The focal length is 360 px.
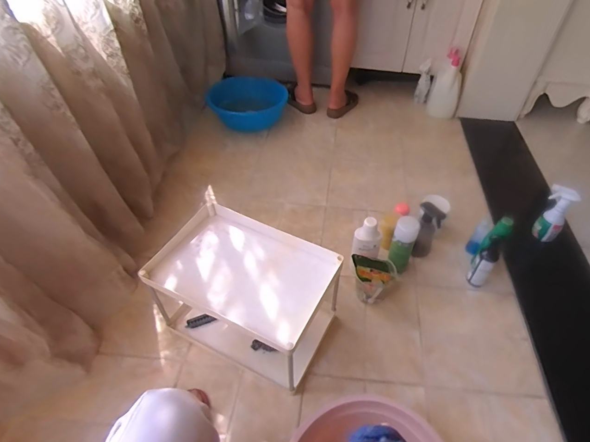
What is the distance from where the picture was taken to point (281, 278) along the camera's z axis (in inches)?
32.28

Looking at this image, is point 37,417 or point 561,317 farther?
point 561,317

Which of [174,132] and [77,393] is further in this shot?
[174,132]

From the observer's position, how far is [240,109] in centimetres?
163.7

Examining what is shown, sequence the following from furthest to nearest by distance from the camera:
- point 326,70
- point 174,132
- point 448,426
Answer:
point 326,70 > point 174,132 > point 448,426

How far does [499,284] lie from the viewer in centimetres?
101.3

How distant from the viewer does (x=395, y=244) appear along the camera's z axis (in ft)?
3.33

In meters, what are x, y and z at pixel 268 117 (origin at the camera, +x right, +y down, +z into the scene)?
(-0.116, -0.470, 1.657)

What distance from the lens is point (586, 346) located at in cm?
99.8

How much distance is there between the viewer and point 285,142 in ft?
5.31

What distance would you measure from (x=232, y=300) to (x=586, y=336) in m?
1.05

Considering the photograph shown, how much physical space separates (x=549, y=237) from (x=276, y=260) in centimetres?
91.8

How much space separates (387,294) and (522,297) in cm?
55.2

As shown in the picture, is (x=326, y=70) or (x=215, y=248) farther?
(x=326, y=70)

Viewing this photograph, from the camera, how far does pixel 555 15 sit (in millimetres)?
1396

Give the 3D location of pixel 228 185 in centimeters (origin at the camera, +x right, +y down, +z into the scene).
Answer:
(-24.2, -13.4, 138.6)

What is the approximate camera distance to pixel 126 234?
115.9 centimetres

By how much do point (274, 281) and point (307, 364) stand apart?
0.23m

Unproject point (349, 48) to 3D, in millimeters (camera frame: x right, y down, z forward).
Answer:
(248, -782, 1618)

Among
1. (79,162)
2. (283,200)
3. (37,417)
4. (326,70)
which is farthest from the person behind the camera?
(326,70)

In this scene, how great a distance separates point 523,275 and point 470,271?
1.087 ft

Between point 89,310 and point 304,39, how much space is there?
1.34 metres

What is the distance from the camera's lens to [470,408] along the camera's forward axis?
81.3cm
